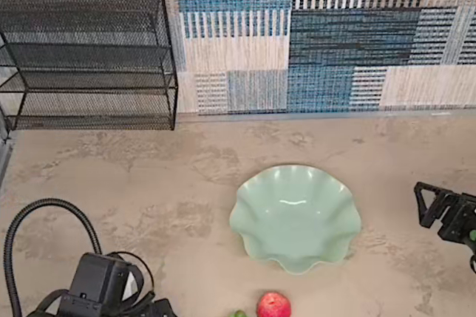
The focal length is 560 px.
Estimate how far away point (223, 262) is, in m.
1.014
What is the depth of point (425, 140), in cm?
119.2
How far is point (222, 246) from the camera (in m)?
1.027
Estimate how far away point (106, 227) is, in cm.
105.7
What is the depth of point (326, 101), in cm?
125.8
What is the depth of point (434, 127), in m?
1.218
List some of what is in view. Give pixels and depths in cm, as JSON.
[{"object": "black wire shelf rack", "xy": [60, 46], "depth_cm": 112.9}]
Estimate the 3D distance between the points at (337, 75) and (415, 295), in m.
0.492
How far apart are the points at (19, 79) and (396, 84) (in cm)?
79.3
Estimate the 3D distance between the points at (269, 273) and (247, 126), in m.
0.392
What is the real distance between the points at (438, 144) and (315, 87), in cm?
28.9
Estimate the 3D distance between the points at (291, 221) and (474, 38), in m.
0.528
